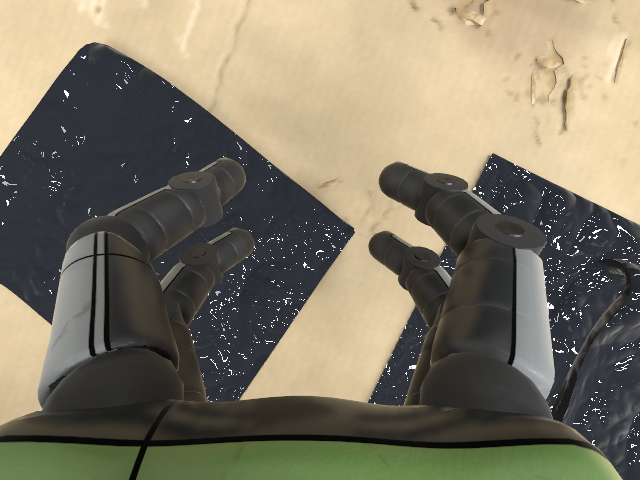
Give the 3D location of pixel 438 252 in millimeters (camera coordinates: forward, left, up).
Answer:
(205, -88, -9)

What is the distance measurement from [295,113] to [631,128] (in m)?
0.248

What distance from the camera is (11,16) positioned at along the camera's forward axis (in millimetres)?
202

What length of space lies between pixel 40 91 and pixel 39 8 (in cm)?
6.0

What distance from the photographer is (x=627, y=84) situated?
20.2 centimetres

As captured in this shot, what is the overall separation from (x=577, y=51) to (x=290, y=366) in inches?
12.40

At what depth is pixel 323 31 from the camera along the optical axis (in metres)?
0.202

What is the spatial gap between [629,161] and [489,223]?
0.226 meters

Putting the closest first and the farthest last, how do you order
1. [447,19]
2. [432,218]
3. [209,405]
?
[209,405], [432,218], [447,19]

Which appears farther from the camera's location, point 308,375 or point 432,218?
point 308,375

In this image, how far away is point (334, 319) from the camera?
206mm

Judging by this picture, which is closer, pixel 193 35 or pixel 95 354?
pixel 95 354

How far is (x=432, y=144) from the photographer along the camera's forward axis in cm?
20.4

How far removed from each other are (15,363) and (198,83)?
25.1 centimetres

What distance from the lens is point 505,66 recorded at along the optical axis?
7.96 inches

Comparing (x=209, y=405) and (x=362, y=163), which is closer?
(x=209, y=405)

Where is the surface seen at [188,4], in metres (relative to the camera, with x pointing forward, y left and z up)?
(0.202, 0.096, 0.173)

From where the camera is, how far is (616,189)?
20.4 centimetres

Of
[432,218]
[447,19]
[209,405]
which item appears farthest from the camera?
[447,19]

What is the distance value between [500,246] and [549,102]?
0.685 feet

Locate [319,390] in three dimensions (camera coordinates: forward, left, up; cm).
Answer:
(20.7, 0.0, -11.3)

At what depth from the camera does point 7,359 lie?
20.7cm

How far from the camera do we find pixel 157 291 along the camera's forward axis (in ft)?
0.205
